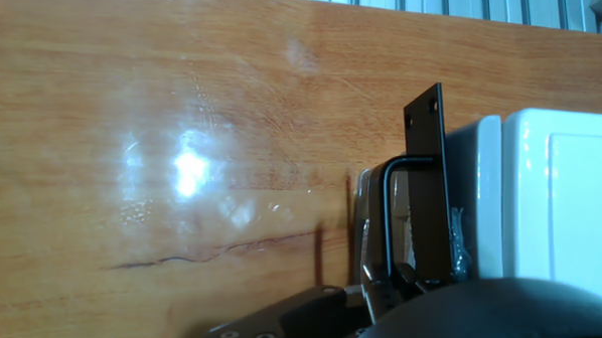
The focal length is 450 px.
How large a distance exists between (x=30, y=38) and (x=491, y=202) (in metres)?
0.34

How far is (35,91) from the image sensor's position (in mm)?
338

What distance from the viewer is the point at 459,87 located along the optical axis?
0.42m

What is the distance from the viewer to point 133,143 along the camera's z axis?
1.141 ft

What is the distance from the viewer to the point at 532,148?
0.612 ft

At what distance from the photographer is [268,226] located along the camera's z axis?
36.2cm

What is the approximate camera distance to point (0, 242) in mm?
319

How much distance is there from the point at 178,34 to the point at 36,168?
0.14 meters

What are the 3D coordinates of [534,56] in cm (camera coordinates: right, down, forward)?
(22.6, -10.9, 43.9)

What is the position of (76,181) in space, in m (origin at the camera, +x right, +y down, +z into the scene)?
(-0.163, 0.009, 0.335)

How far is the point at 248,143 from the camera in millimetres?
367

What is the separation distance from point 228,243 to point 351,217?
10.4cm

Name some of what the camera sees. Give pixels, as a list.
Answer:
- dark handle bar [426,188]

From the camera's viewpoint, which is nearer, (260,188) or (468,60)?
(260,188)

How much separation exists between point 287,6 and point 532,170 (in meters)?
0.27

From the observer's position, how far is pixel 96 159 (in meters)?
0.34

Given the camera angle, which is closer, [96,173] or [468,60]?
[96,173]

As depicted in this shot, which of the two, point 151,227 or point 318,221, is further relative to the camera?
point 318,221
